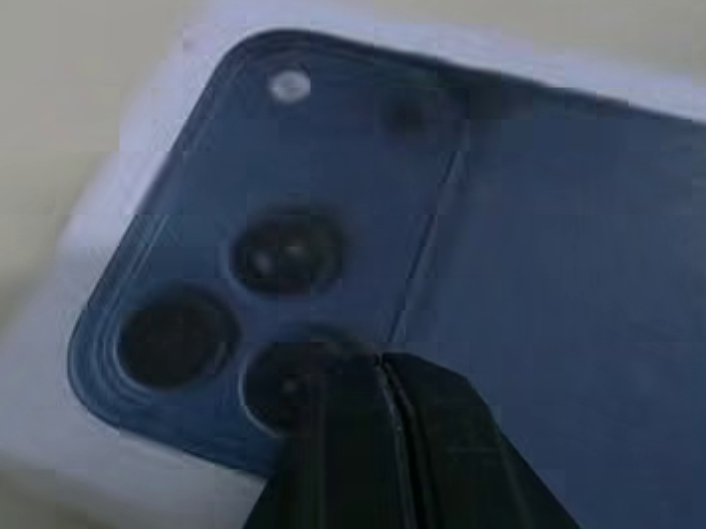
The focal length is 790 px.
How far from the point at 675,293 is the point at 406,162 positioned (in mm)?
43

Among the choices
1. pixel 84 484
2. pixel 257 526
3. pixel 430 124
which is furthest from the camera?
pixel 430 124

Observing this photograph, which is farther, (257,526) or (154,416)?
(154,416)

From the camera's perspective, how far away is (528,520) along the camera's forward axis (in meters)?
0.066

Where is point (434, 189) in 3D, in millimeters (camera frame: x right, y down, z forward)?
(12, -11, 121)

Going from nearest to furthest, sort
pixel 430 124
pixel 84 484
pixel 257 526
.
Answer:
pixel 257 526 → pixel 84 484 → pixel 430 124

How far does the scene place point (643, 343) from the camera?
4.24 inches

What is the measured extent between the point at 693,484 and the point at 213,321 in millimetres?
67

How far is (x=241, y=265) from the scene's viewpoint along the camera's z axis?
11.5 cm

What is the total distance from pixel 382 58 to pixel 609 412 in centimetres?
6.6

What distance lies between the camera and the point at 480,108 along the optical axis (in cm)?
12.4

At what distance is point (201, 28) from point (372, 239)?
0.169ft

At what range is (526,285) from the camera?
0.370 feet

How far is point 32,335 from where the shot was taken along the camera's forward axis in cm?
11.1

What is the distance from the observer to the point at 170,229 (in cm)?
11.8

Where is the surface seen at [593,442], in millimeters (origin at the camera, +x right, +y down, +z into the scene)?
(31, 23, 101)

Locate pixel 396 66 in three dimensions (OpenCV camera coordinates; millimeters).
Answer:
(7, -32, 129)

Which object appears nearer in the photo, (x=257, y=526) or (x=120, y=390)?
(x=257, y=526)

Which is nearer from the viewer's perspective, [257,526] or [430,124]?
[257,526]

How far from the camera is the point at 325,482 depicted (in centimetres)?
6.6

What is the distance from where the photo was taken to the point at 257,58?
5.13 inches

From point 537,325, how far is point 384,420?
42 millimetres

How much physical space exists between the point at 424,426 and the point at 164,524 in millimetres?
41
